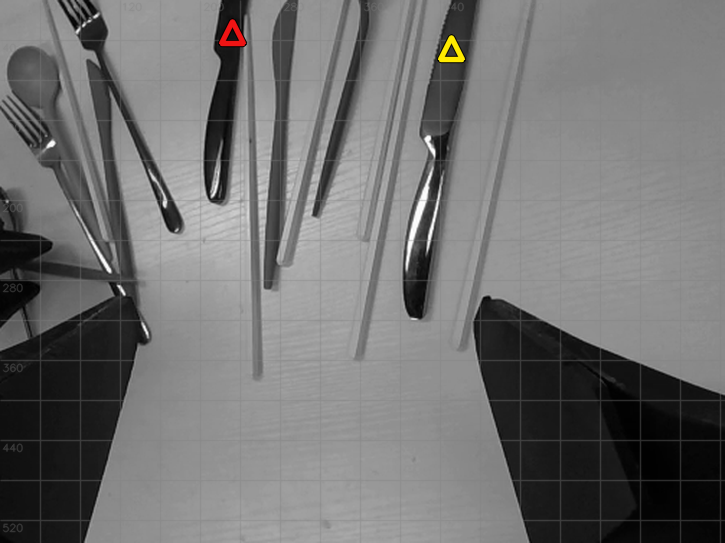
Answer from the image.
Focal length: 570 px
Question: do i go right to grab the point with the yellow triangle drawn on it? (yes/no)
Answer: yes

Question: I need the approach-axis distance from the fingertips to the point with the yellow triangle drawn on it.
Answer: 20.5 cm forward.

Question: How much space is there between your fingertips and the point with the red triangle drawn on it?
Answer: Around 27.0 cm, I'd say.

